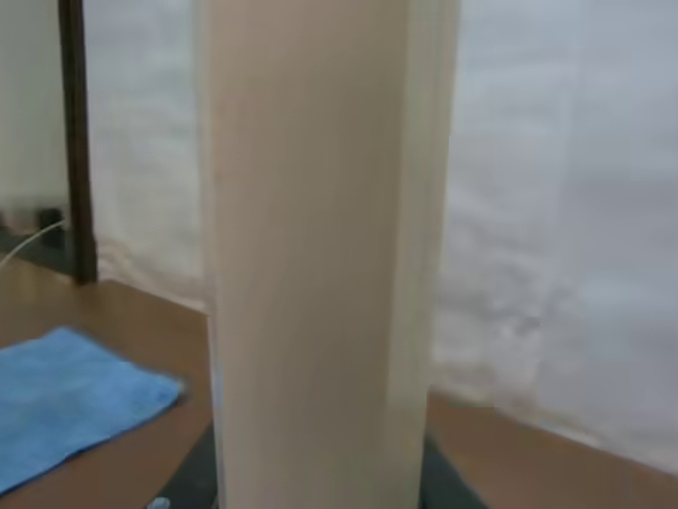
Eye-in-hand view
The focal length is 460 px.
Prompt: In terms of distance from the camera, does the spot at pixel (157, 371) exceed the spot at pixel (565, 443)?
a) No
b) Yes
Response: b

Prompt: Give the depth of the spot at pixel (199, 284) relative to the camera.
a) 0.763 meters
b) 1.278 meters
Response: a

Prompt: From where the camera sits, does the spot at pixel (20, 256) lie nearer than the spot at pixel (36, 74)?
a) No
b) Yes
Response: b

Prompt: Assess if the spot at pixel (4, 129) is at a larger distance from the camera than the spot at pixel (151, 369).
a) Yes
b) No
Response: a

